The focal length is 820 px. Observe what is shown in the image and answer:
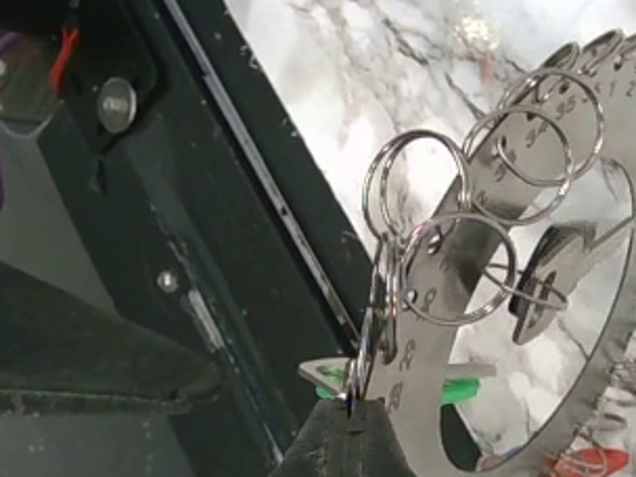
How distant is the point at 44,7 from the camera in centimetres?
47.2

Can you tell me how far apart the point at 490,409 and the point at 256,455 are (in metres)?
0.137

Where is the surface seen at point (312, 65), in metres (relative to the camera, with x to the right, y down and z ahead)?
(-0.002, -0.079, 0.390)

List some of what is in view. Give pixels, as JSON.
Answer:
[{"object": "keyring", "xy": [632, 283]}]

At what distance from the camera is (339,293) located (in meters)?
0.385

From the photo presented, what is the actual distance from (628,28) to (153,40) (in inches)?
10.06

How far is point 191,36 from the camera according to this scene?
17.57 inches

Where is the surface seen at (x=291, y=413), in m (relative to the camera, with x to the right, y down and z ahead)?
(-0.012, 0.086, 0.401)

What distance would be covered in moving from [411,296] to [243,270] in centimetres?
27.6

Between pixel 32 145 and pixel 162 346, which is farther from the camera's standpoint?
pixel 32 145

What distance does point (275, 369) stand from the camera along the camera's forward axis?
0.408m

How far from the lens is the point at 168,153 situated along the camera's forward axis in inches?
17.77

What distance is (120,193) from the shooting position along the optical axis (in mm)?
474

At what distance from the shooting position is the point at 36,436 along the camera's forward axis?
53.6 cm

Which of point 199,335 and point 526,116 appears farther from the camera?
point 199,335

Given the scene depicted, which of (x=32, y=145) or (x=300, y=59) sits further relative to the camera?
(x=32, y=145)

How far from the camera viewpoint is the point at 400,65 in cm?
36.0

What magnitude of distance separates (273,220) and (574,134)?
261 millimetres
